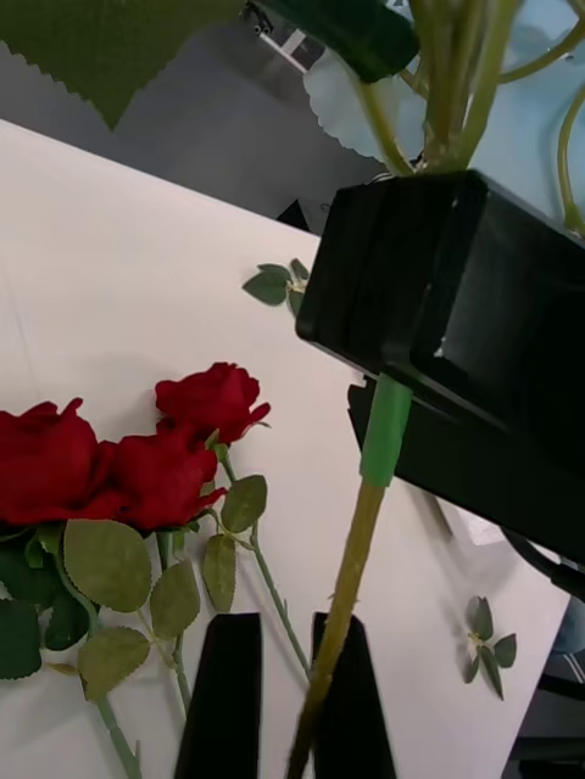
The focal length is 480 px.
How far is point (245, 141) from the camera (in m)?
2.681
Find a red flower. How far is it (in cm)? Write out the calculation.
Location: (161, 480)
Opposite edges: (116, 487), (215, 471)
Apparent size = √((215 - 116)² + (487 - 471)²) = 100 px
Actual size ≈ 6.6 cm
Distance from the camera = focal length × actual size / apparent size = 480 × 6.6 / 100 = 31.7 cm
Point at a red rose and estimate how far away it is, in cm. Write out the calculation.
Location: (224, 398)
Opposite edges: (170, 420), (259, 391)
Apparent size = √((259 - 170)² + (420 - 391)²) = 94 px
Actual size ≈ 7.3 cm
Distance from the camera = focal length × actual size / apparent size = 480 × 7.3 / 94 = 37.3 cm
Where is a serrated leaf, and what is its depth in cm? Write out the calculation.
Location: (116, 566)
Opposite edges: (66, 565), (150, 565)
Apparent size = 150 - 66 = 84 px
Actual size ≈ 4.9 cm
Distance from the camera = focal length × actual size / apparent size = 480 × 4.9 / 84 = 28.0 cm
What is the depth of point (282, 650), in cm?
36.7
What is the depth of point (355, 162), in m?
4.002
